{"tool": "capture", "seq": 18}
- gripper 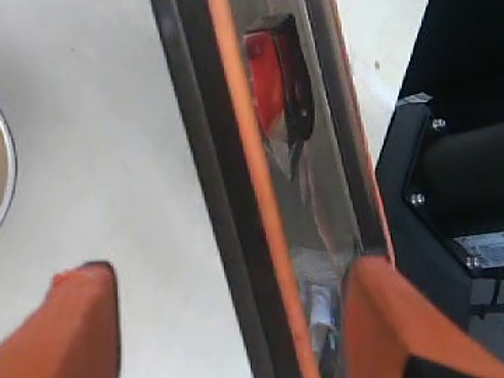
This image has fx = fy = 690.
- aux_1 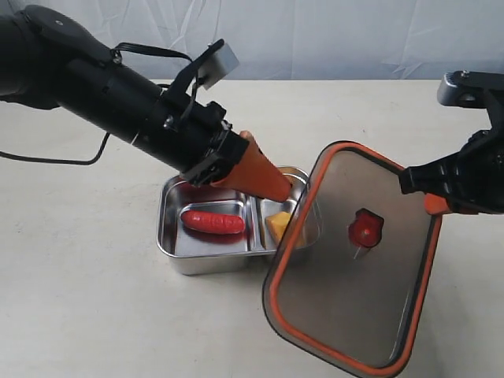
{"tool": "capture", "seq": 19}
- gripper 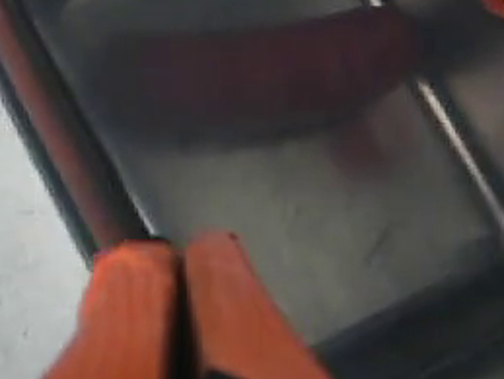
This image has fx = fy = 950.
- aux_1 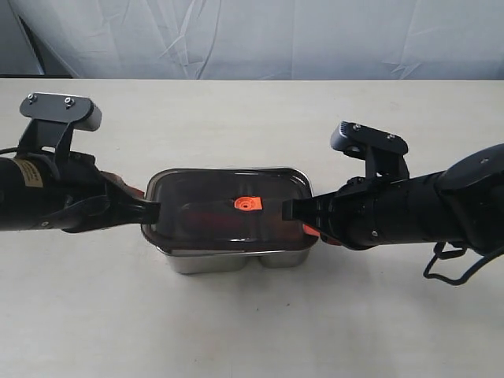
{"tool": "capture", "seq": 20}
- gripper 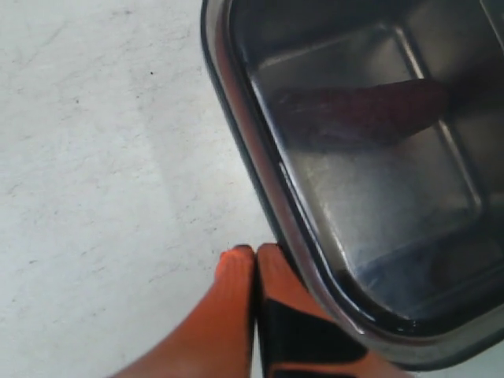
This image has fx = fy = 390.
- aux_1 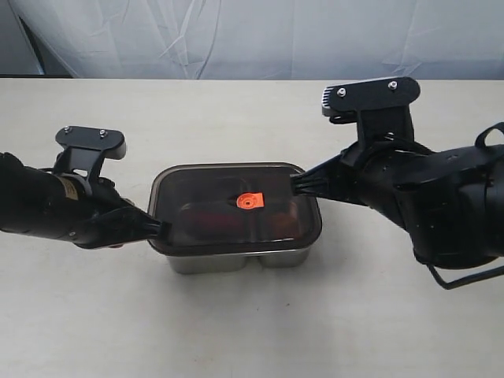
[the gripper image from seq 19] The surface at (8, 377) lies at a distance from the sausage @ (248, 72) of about 9.6 cm.
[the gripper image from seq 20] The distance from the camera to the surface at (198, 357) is 6.3 cm.
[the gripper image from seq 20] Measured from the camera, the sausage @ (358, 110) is 18.4 cm away.
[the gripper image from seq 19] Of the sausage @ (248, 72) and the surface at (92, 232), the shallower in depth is the surface at (92, 232).
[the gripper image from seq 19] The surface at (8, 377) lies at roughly 23.8 cm from the camera.
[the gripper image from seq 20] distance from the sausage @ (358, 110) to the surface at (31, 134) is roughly 15.3 cm
